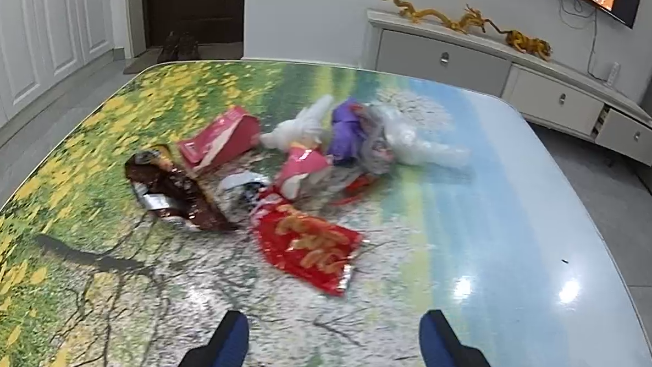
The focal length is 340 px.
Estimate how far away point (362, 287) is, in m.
0.20
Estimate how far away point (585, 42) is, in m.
1.25
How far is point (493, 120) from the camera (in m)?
0.40
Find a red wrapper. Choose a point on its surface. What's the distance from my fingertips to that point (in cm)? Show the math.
Where the fingertips would meet: pixel (334, 314), depth ≈ 13.1 cm
Red wrapper: pixel (313, 249), depth ≈ 19.8 cm
Forward = object depth - fingertip depth = 19.8 - 13.1 = 6.7 cm
Right of the fingertips ≈ -1.3 cm
Down from the fingertips ≈ -2.1 cm
Distance = √(forward² + right² + down²) = √(6.7² + (-1.3)² + (-2.1)²) = 7.1 cm
